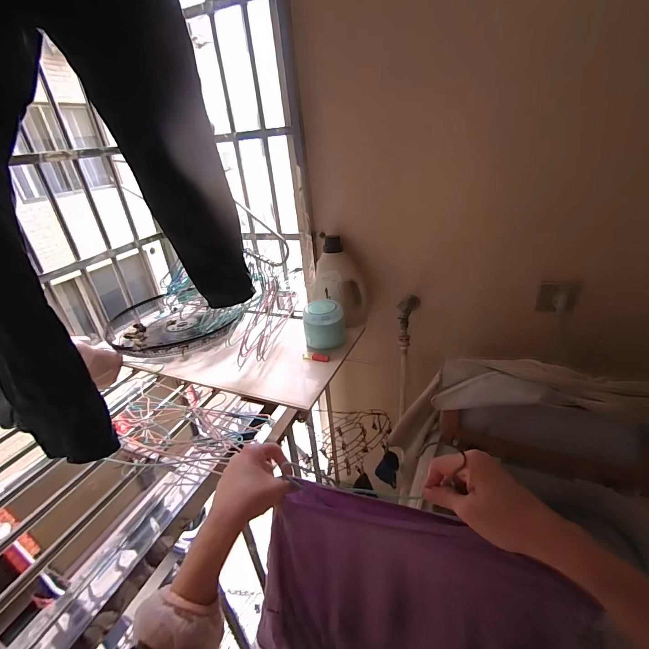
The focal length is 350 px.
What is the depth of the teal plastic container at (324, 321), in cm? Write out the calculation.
Opposite edges: (324, 299), (324, 350)
True size ~ 15.2 cm
Apparent size = 350 - 299 = 51 px
Distance = focal length * true size / apparent size = 350 * 15.2 / 51 = 104.3 cm
